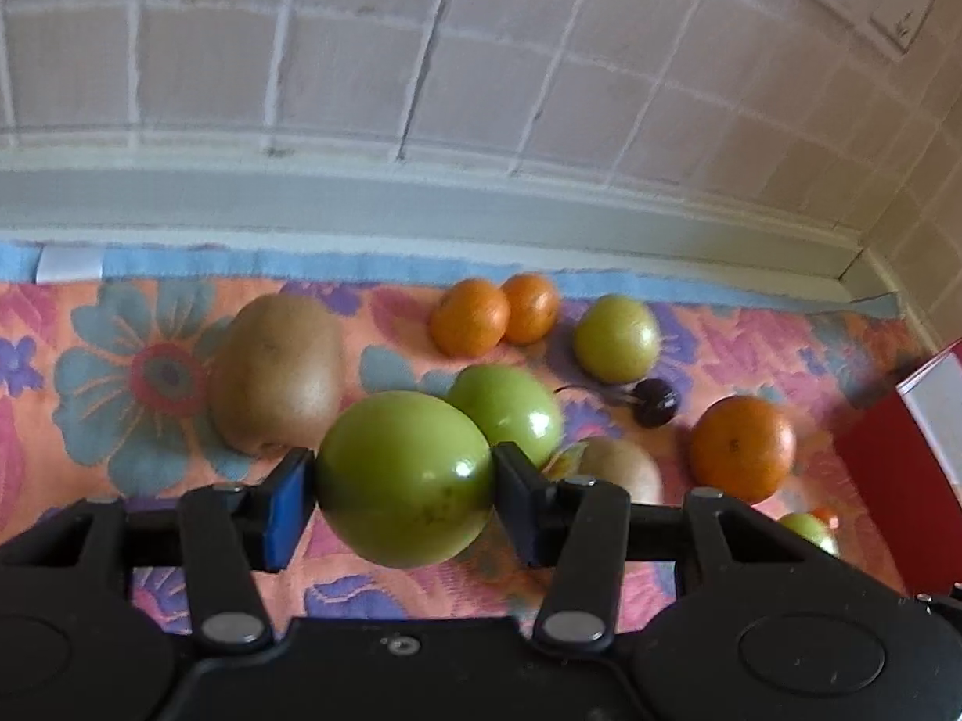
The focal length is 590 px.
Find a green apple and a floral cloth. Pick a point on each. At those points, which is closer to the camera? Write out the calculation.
Green apple: at (405, 479), depth ≈ 13.0 cm
Floral cloth: at (9, 397), depth ≈ 19.8 cm
Comparison: 13.0 < 19.8
Answer: green apple
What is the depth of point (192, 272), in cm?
27.4
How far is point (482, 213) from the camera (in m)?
0.350
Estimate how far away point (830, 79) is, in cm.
31.8
